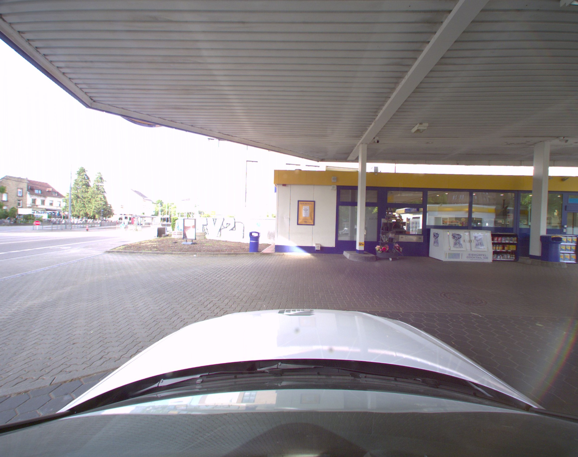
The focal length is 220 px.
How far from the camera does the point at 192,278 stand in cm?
584

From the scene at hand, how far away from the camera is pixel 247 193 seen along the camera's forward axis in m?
39.9

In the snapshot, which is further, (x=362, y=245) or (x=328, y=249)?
(x=328, y=249)

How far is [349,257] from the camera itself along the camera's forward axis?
8179 millimetres

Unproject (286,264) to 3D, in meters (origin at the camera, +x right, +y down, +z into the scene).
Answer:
(-0.21, 1.24, 7.40)

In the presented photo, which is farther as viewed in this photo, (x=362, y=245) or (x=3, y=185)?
(x=3, y=185)

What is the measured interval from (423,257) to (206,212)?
36412 millimetres

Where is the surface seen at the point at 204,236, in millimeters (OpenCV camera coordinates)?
(-7721, 782, 18759)

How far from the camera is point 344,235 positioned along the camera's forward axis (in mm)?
9375

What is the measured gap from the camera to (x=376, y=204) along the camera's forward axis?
929 cm

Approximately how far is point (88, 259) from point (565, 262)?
19.6 m

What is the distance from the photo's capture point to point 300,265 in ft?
23.5

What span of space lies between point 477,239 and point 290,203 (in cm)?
737

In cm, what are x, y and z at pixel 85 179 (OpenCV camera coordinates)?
(-6210, -1406, 6469)

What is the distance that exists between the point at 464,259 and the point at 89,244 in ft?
74.0

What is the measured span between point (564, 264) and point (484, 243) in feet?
9.63

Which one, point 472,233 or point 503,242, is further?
point 503,242

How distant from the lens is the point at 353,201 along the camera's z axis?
9424 millimetres

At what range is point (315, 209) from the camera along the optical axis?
9.33 metres

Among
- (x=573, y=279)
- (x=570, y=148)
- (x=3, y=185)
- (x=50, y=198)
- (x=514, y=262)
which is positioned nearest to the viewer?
(x=573, y=279)

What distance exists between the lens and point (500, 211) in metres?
13.5

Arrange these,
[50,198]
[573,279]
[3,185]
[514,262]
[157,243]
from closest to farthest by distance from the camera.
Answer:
[573,279], [514,262], [157,243], [3,185], [50,198]

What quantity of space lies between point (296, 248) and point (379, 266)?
141 inches
